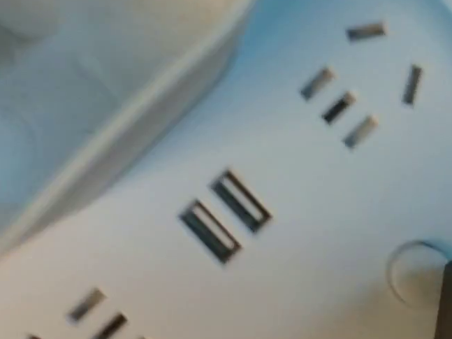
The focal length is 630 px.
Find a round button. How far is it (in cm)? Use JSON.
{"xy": [420, 261], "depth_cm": 11.4}
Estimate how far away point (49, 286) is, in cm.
11.0
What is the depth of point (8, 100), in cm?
11.5
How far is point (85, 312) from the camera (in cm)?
11.1
